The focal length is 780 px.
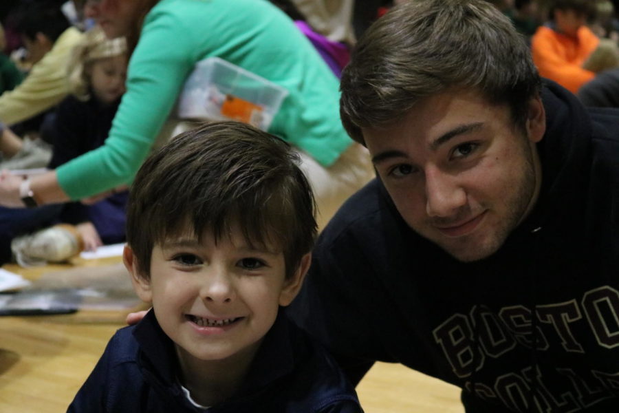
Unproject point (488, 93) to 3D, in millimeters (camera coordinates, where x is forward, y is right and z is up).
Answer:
(1166, 268, 169)

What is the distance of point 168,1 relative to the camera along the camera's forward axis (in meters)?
2.07

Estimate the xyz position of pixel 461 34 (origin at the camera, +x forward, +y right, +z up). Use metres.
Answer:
(1.18, 0.23, 0.26)

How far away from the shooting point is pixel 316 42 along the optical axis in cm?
256

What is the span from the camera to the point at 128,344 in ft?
3.83

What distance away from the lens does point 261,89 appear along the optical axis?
2.13 meters

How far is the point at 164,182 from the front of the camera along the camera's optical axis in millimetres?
1054

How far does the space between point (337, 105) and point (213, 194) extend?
50.4 inches

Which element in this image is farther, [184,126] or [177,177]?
[184,126]

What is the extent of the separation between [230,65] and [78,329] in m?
0.94

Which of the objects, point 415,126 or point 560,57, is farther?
point 560,57

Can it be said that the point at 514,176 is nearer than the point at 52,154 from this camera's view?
Yes

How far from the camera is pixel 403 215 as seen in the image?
124cm

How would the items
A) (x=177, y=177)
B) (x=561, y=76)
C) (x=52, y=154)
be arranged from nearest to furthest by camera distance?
(x=177, y=177)
(x=52, y=154)
(x=561, y=76)

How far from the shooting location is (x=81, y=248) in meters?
3.12

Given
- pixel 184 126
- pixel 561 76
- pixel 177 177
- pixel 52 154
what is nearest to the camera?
pixel 177 177

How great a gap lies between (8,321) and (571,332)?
178 cm

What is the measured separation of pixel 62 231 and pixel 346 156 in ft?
4.44

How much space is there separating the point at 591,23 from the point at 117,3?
3331 mm

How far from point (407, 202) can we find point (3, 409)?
3.89ft

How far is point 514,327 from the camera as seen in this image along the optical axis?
132 cm

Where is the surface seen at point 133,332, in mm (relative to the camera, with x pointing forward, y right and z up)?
(1141, -258, -184)

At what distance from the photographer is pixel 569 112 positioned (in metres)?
1.27
